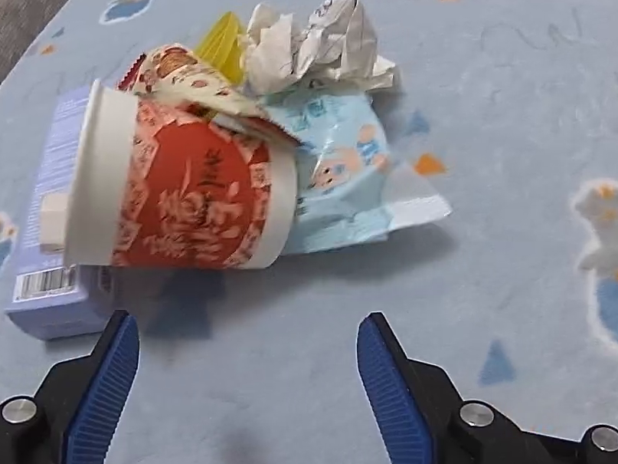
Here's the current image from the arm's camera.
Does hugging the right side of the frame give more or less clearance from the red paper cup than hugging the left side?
More.
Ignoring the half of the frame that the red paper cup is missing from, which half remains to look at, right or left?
Left.
